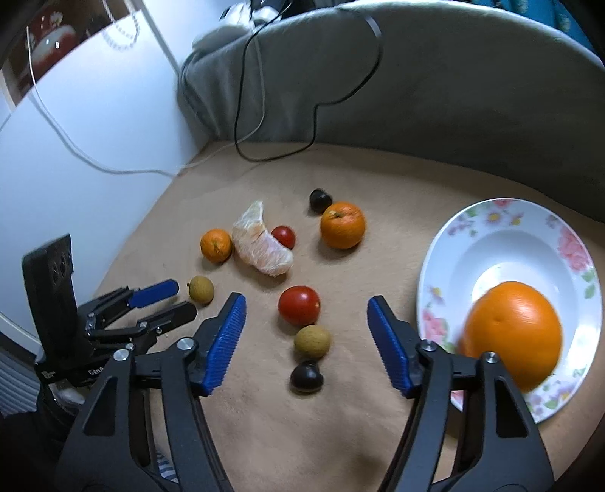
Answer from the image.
the flowered plate at x=494, y=241 is the destination; in depth from the camera, the peeled pomelo segment goes closer
Centring the flowered plate at x=494, y=241 horizontally in the photo means moving it to the left.
The peeled pomelo segment sits, compared with the flowered plate at x=494, y=241, to the left in the photo.
The red tomato at x=299, y=301 sits, compared with the flowered plate at x=494, y=241, to the left in the photo.
